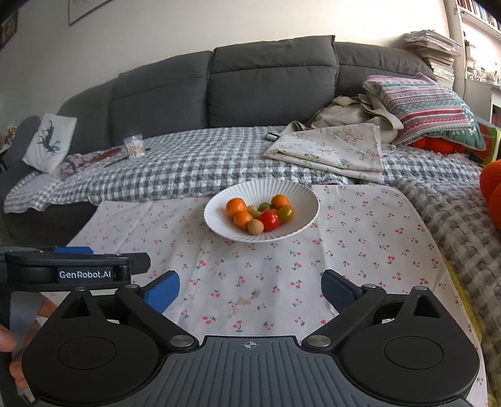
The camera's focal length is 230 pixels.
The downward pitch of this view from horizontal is 31 degrees.
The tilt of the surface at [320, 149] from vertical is 80 degrees.
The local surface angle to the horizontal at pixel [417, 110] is 36 degrees.
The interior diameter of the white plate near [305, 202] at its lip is 200 millimetres.
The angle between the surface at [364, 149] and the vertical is 70 degrees.
